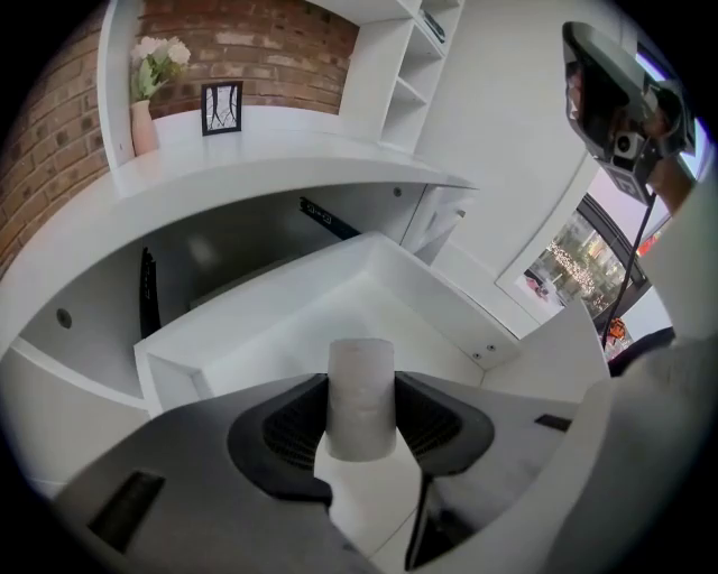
How far does the small white cylinder lie from the point of view of this shot? Answer in a sentence.
From where the picture was taken, the small white cylinder is about 0.092 meters away.
